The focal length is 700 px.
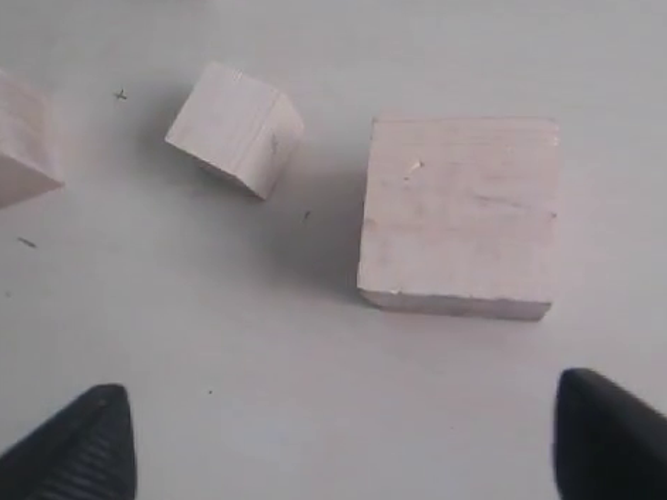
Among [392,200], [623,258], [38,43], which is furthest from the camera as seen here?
[38,43]

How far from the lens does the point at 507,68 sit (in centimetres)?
38.7

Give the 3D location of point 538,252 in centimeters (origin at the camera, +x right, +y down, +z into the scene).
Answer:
(8.2, 0.1, 27.8)

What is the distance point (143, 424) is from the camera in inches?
15.31

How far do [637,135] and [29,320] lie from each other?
1.175ft

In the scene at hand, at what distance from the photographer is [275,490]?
366mm

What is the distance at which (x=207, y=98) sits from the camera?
0.366m

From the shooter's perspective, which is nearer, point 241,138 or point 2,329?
point 241,138

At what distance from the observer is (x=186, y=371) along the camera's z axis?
0.390 metres

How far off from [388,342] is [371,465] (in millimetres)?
63

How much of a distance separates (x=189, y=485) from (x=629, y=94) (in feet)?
1.026

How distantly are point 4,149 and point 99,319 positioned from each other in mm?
108

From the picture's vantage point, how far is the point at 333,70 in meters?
0.409

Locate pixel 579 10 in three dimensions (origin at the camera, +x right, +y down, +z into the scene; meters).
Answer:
(0.136, -0.132, 0.386)

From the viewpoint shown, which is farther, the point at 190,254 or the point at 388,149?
the point at 190,254

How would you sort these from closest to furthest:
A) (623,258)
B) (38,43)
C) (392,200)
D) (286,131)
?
(392,200) → (623,258) → (286,131) → (38,43)

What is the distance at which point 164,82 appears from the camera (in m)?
0.431

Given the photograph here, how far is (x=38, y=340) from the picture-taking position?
41.3 centimetres

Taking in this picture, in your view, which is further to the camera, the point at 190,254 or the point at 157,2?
the point at 157,2

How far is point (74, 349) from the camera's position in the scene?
16.03 inches

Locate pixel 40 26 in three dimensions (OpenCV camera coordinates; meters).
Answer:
(-0.193, -0.147, 0.460)

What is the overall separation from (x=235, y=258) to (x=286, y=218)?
0.121 feet

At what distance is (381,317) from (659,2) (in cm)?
22.7
